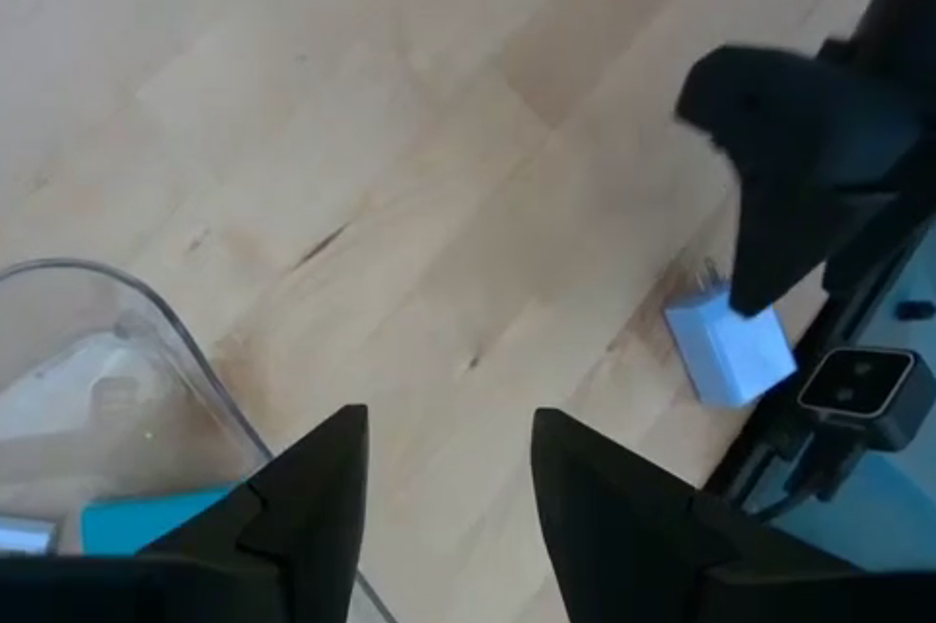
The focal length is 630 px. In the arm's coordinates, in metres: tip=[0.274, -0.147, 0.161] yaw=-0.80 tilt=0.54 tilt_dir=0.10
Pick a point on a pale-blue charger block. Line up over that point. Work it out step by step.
Pale-blue charger block: pixel (730, 345)
Spot straight below the gripper: (276, 394)
Error right in the picture ~ 0.215 m
Error up in the picture ~ 0.021 m
Picture right, in the arm's axes = (cos(yaw), sin(yaw)) = (cos(-0.80), sin(-0.80)) = (0.697, -0.717)
Picture up, in the arm's axes = (-sin(yaw), cos(yaw)) = (0.717, 0.697)
Move = error right * picture right + error up * picture up = 0.215 * (0.697, -0.717) + 0.021 * (0.717, 0.697) = (0.165, -0.140) m
Target = tip + move = (0.274, -0.147) + (0.165, -0.140) = (0.439, -0.287) m
Length of the move = sqrt(0.165**2 + (-0.140)**2) = 0.216 m
Already lined up (within 0.02 m)? 0.216 >= 0.02, so no
